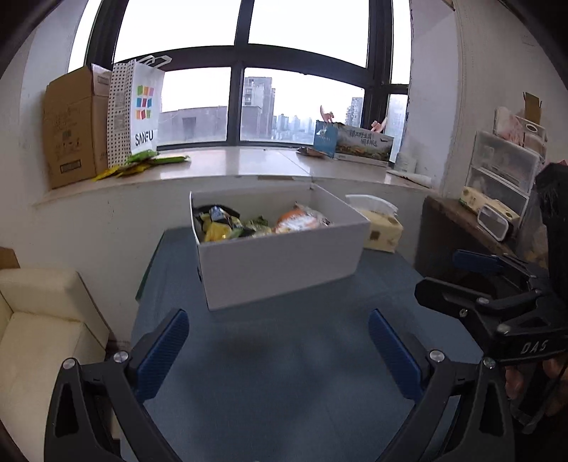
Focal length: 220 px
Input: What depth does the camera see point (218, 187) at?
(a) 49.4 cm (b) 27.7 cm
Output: a
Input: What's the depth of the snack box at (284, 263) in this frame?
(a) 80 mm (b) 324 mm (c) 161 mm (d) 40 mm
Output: b
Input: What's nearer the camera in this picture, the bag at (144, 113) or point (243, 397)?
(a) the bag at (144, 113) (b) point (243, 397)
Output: b
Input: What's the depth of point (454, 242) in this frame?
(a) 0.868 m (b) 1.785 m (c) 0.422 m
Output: a
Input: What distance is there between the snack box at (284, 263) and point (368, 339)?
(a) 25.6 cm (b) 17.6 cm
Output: b
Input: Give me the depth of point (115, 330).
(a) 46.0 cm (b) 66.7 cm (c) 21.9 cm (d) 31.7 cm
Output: b
